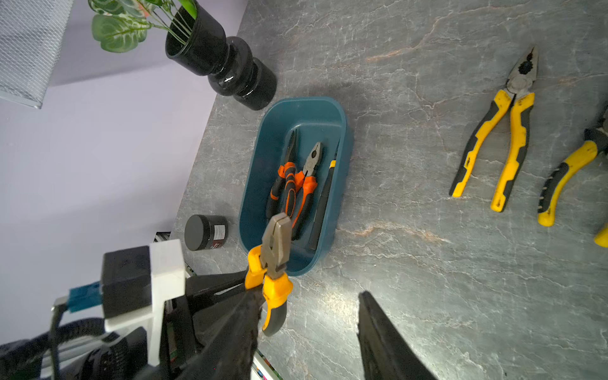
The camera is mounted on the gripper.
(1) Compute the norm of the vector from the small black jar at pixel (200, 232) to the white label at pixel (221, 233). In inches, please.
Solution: 1.7
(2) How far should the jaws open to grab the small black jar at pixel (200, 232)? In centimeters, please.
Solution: 8.6
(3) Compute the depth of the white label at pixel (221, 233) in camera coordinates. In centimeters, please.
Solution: 45.4
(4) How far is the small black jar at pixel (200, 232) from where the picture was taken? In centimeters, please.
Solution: 42.5
